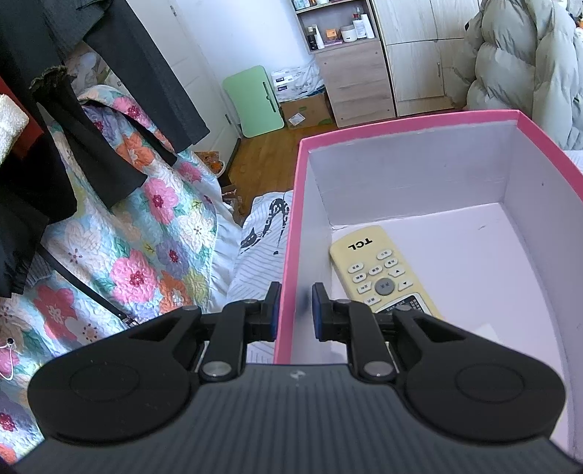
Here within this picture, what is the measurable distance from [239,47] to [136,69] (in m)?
1.479

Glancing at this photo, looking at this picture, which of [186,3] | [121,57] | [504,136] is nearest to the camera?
[504,136]

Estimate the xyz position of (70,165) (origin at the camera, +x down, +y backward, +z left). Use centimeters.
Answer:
(-18.8, -55.4, 60.7)

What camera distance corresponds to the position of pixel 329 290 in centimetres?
23.0

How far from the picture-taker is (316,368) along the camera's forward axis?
2.49 inches

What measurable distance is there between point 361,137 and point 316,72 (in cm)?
188.0

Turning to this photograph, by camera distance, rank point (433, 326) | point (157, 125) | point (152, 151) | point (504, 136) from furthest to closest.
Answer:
point (152, 151), point (157, 125), point (504, 136), point (433, 326)

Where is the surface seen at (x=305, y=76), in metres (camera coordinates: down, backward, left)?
(-1.161, -1.748, -0.097)

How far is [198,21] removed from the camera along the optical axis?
1542mm

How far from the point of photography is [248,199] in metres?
1.672

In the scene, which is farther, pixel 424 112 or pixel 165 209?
pixel 424 112

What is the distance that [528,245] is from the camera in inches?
7.48

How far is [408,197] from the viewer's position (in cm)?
24.6

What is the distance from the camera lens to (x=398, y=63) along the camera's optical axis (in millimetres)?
1431

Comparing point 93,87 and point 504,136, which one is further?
point 93,87

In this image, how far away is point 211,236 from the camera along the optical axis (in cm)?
103.4

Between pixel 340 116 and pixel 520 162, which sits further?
pixel 340 116

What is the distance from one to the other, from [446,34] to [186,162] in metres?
1.737

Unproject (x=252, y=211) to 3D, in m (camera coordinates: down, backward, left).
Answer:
(-0.032, -0.352, 0.050)

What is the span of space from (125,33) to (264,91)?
5.259 feet

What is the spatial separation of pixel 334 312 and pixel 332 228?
0.189 m

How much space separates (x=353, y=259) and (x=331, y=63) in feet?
5.716

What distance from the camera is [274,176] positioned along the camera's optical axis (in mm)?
1749
